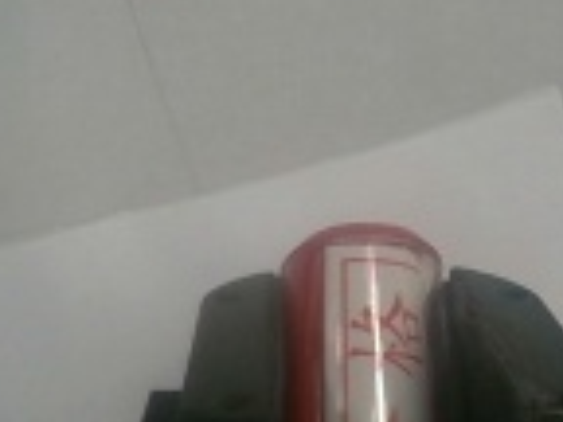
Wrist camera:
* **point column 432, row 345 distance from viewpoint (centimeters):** 9.3
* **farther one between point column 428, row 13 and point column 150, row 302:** point column 428, row 13
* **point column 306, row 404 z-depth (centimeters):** 9.0
